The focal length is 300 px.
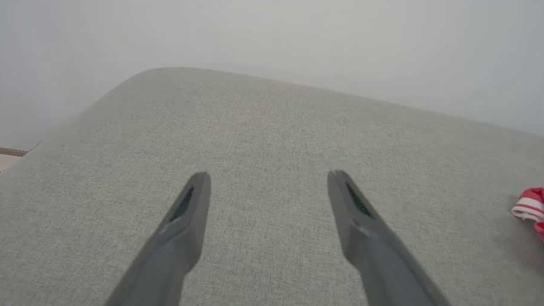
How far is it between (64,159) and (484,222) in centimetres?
37.4

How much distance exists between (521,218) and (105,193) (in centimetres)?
35.1

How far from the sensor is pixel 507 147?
327 millimetres

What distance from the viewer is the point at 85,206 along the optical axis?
22.9 centimetres

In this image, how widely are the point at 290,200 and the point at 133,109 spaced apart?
22.0 centimetres

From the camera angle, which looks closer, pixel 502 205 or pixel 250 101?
pixel 502 205

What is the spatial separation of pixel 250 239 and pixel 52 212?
15.3cm

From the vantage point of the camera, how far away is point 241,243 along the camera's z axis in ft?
0.714

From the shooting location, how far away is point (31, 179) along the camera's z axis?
0.250 m

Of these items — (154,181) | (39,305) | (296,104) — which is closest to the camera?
(39,305)

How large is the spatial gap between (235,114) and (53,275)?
0.219 m

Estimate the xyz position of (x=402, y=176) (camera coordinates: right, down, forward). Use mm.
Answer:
(121, 22, 277)

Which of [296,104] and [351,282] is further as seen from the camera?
[296,104]

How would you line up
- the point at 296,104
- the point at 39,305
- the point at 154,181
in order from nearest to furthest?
the point at 39,305
the point at 154,181
the point at 296,104

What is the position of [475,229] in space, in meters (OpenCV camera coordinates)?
(0.165, 0.062, 0.241)

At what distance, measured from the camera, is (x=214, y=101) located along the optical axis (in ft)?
1.189

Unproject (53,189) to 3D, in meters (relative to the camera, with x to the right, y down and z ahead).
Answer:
(-0.180, 0.030, 0.240)

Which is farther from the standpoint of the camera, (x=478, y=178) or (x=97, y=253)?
(x=478, y=178)

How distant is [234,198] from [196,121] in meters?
0.120

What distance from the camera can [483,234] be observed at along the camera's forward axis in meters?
0.238

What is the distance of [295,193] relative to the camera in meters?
0.254

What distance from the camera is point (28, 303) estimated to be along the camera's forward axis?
175 mm

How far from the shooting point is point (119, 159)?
0.895 ft
